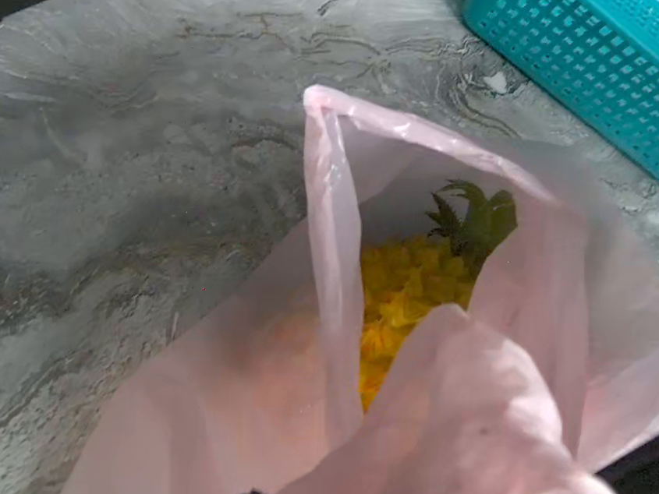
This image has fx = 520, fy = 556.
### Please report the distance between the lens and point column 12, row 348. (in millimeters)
The depth is 266 millimeters.

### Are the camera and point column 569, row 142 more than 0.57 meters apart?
No

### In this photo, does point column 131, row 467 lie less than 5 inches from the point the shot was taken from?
No

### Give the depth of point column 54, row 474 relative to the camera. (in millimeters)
Close to 257 millimeters.

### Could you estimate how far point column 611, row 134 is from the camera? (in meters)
I'd estimate 0.410 meters.

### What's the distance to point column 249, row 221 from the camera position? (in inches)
Approximately 12.4 inches.

